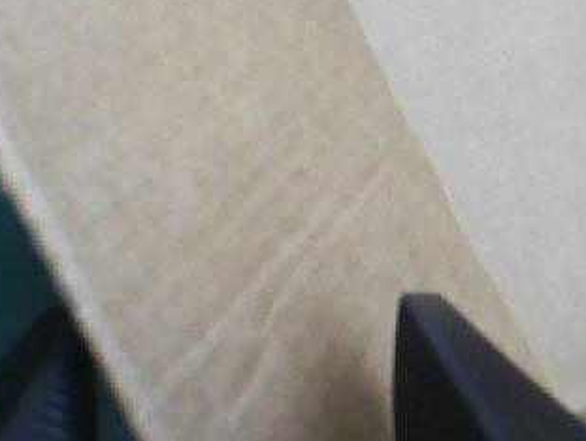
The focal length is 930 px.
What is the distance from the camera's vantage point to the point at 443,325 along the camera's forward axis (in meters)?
0.109

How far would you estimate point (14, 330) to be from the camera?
208mm

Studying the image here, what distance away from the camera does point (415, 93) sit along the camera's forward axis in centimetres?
21.3

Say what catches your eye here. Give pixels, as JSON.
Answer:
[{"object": "cover", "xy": [149, 40]}]

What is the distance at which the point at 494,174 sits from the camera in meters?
0.218

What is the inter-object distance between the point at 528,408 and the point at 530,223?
0.440 feet

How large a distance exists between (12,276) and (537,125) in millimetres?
124

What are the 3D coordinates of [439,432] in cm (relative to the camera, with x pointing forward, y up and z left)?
(10.2, -2.2, -1.5)

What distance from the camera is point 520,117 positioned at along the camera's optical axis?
0.217 meters

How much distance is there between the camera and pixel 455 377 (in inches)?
3.81

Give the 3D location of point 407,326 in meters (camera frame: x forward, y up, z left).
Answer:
(0.112, -0.012, -0.013)

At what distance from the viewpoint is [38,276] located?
8.17 inches

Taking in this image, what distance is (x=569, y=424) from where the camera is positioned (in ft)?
0.293
